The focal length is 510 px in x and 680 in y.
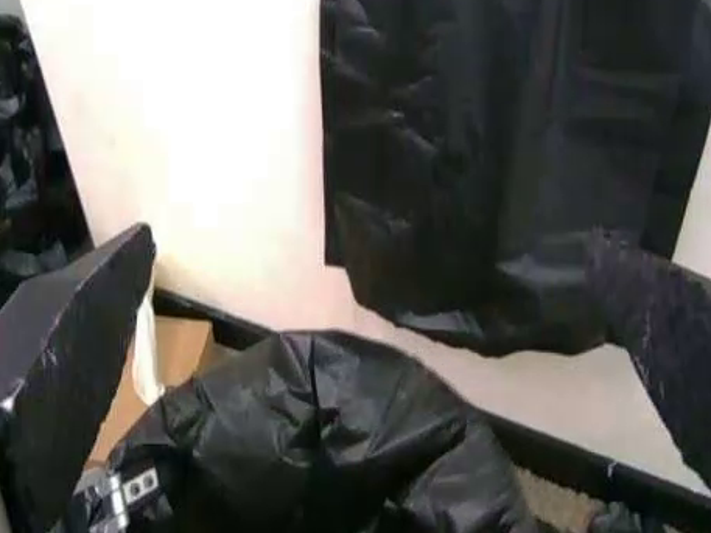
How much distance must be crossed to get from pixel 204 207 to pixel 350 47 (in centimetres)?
31.1

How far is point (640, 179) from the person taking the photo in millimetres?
406

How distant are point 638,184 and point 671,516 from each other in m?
0.35

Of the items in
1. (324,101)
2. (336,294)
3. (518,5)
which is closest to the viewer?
(518,5)

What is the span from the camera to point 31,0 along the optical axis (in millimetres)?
612

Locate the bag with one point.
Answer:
(304, 463)

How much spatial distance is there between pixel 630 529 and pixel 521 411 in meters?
0.15

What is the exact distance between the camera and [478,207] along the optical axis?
41.8 cm

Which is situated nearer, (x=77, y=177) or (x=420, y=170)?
(x=420, y=170)

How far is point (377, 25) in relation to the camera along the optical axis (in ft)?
1.37

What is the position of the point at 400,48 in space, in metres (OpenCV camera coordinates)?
(0.035, -0.132, 0.408)

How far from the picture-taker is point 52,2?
1.968 ft

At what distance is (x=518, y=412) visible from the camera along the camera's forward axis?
62.4 cm

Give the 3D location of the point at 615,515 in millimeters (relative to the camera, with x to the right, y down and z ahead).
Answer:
(294, 212, 614)

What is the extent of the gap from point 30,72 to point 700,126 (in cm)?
99.6

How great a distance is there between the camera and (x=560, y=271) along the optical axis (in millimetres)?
429

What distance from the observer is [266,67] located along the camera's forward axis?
52.7 cm

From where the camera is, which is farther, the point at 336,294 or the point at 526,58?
the point at 336,294
